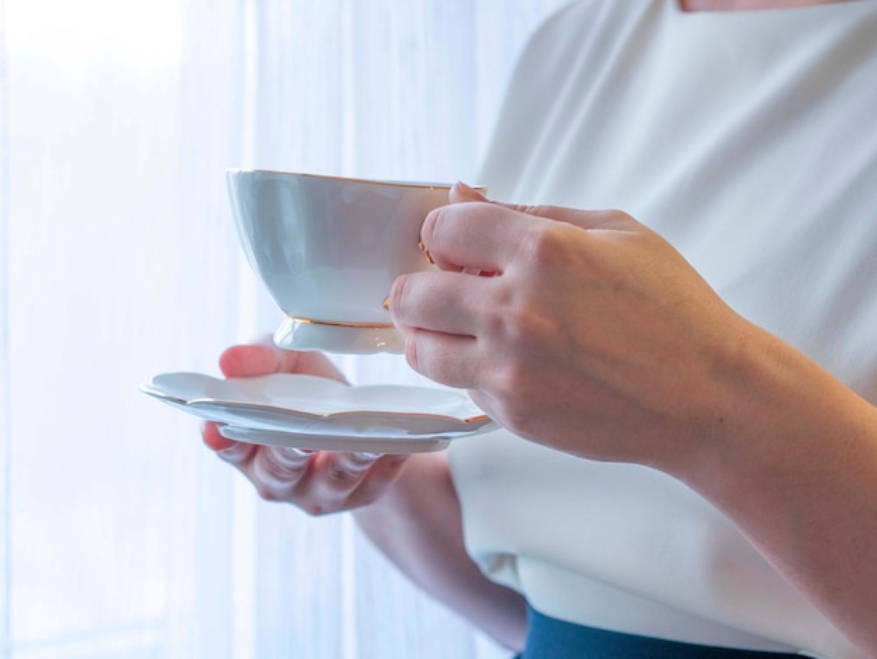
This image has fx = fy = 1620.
A gripper closing on the white teacup seen at (331, 251) needs an opening of about 9.1 centimeters.
In this image, the depth of the white teacup seen at (331, 251) is roughly 61.4 centimeters.
